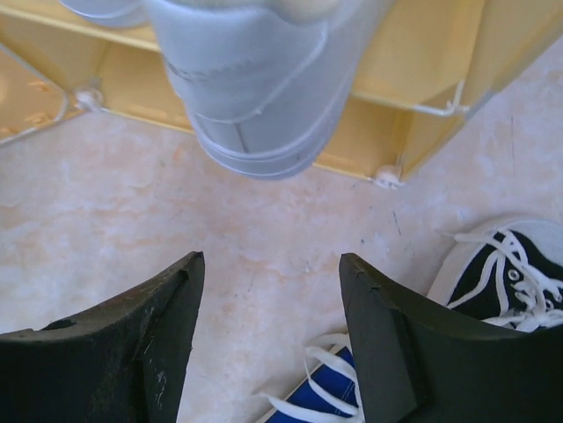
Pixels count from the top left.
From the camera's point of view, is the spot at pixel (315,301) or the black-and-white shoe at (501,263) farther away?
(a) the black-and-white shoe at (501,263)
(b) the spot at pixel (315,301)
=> b
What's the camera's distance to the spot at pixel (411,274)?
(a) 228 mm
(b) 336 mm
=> b
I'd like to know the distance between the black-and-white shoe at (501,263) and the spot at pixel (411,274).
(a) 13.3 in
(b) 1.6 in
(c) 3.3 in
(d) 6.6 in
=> c
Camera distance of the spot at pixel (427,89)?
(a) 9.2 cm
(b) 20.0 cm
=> b
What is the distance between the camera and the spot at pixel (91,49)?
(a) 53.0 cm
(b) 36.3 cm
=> b
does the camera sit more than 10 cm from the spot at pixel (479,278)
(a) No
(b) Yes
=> b
